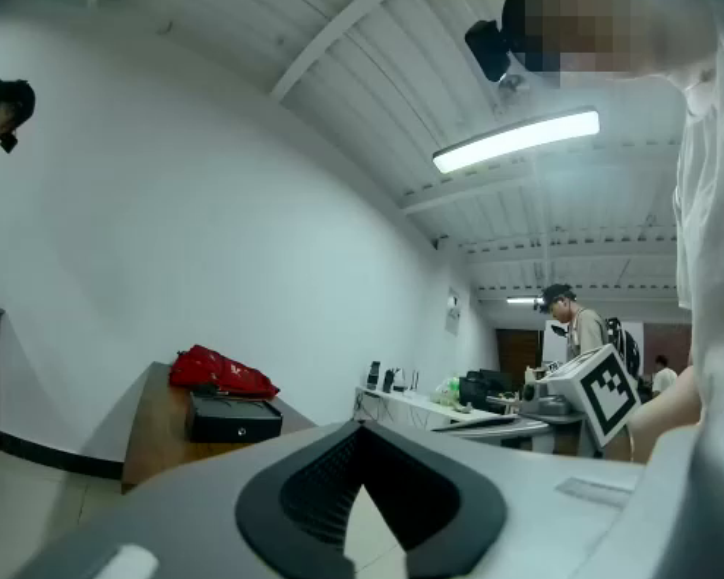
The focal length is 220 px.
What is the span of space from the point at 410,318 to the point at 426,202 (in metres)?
1.279

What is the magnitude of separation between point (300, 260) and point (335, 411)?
1.213m

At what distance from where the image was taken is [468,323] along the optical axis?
3.437 metres

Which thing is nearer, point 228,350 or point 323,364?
point 228,350

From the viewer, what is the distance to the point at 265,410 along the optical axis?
0.561 m

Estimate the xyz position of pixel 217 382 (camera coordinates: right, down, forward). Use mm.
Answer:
(-600, 372, 754)

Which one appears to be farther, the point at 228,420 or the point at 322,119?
the point at 322,119

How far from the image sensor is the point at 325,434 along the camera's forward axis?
0.281ft

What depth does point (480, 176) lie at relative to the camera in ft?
6.250

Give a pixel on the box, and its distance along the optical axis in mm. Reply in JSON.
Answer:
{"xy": [233, 418], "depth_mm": 432}

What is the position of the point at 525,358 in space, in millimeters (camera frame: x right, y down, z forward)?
(3824, 1502, 4325)

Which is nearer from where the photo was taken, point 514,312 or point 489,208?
point 489,208

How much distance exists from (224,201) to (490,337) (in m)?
5.414

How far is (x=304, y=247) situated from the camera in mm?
1542

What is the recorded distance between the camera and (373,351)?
1.980 m

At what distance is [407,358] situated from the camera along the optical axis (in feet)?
7.818

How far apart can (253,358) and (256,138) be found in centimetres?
148.8

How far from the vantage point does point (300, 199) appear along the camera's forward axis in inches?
60.70
